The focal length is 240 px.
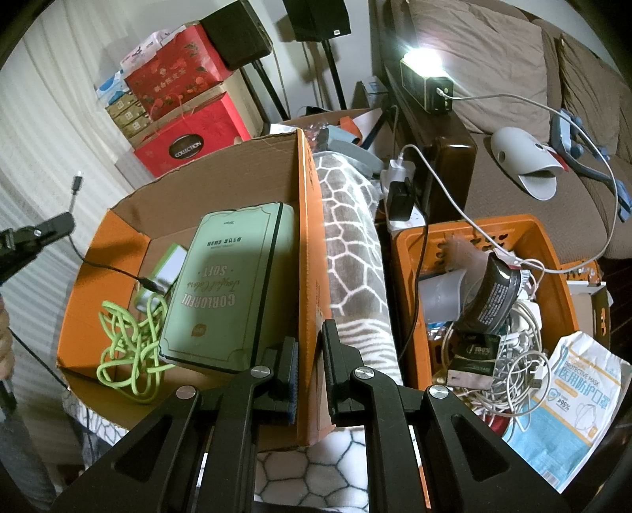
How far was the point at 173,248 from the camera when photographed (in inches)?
10.32

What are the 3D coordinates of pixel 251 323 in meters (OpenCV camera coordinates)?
(-0.033, 0.034, 0.128)

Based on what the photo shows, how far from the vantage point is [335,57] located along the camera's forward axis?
0.714 metres

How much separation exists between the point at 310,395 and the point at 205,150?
2.286 feet

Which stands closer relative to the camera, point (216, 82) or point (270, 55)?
point (216, 82)

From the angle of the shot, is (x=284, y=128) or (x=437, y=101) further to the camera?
(x=284, y=128)

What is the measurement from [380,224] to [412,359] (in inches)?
10.80

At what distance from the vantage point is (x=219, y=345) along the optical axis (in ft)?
0.407

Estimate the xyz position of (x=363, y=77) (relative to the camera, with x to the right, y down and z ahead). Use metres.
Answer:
(0.223, -0.781, 0.789)

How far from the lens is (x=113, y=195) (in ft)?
1.662

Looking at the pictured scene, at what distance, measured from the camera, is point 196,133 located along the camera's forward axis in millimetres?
542

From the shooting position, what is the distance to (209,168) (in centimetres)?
23.7

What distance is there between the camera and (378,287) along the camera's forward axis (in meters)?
0.214

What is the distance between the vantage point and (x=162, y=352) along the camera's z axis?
0.431ft

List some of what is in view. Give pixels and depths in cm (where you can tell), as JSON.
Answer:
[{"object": "patterned blanket", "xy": [352, 245], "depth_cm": 23.2}, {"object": "cable", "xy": [149, 284]}, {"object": "mask packet", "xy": [581, 399]}, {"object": "green notebook", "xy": [229, 288], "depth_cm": 14.2}, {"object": "coiled green cord", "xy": [130, 343]}, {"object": "orange basket", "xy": [550, 254]}]

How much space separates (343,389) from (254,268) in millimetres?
95

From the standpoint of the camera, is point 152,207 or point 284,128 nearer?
point 152,207

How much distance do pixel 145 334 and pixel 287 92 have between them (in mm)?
1046
